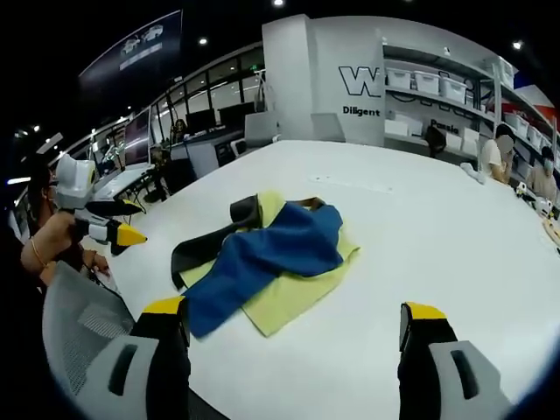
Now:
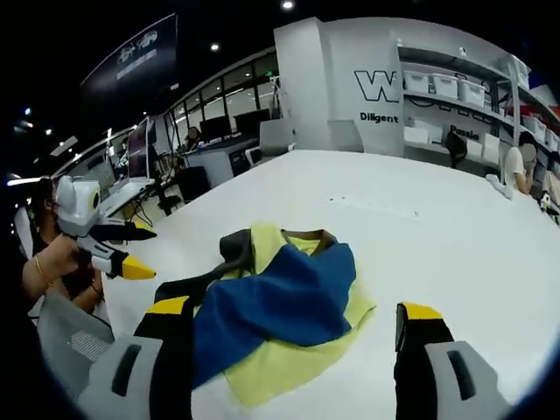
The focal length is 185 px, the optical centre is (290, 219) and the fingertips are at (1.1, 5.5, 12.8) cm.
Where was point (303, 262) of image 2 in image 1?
[304, 213]
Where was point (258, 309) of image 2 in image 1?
[269, 250]
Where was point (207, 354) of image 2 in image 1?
[228, 292]
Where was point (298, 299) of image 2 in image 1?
[301, 240]
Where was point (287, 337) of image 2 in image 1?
[295, 269]
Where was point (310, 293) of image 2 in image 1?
[309, 234]
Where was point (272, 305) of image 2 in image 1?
[280, 247]
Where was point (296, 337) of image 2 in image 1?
[302, 268]
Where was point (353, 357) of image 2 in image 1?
[347, 284]
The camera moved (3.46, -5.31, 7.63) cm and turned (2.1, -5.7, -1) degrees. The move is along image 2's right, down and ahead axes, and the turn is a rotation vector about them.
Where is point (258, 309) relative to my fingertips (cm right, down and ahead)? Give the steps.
Match in image 1: (269, 250)
Lens distortion: too large to triangulate
Estimated depth ≈ 21.1 cm
Right of the camera ≈ -4.0 cm
Down from the camera ≈ 11.3 cm
From the fingertips = (right, down, depth) - fingertips = (-4.0, 11.3, 21.1) - (1.1, 5.5, 12.8) = (-5.1, 5.8, 8.3) cm
Is that point where the fingertips would close? no
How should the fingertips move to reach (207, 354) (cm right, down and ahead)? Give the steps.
Match in image 1: (228, 292)
Lens distortion: too large to triangulate
Estimated depth ≈ 16.0 cm
Right of the camera ≈ -9.8 cm
Down from the camera ≈ 16.1 cm
From the fingertips = (right, down, depth) - fingertips = (-9.8, 16.1, 16.0) - (1.1, 5.5, 12.8) = (-10.9, 10.6, 3.2) cm
Is that point where the fingertips would close? no
